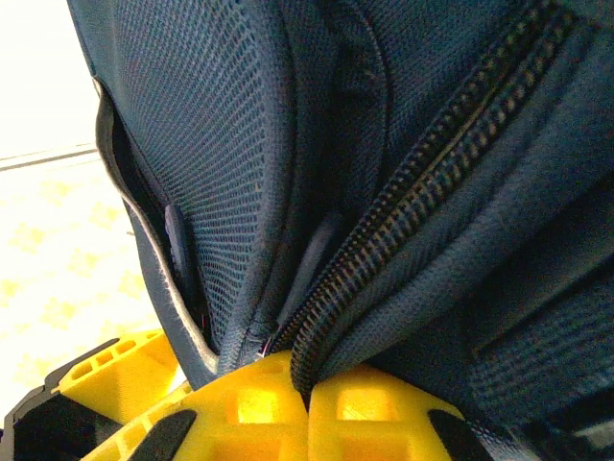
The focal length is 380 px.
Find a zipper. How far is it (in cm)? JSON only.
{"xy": [508, 72], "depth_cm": 6.0}
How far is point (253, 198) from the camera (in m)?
0.09
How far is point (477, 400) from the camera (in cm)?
7.5
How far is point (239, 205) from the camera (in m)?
0.10
